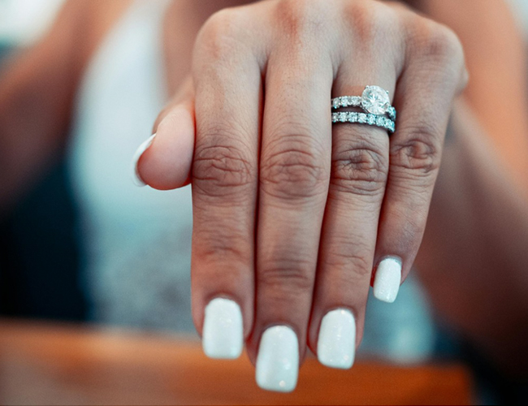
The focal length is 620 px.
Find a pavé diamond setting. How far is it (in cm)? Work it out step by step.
Pixel: (370, 108)
Edge pixels: (331, 105), (396, 111)
Size in pixels = sqrt((396 - 331)**2 + (111 - 105)**2) = 65 px
Physical size ~ 1.8 cm
Depth = focal length * physical size / size in pixels = 620 * 1.8 / 65 = 17.2 cm
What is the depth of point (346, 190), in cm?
17.1
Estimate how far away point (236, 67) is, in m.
0.17
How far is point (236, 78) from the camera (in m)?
0.17
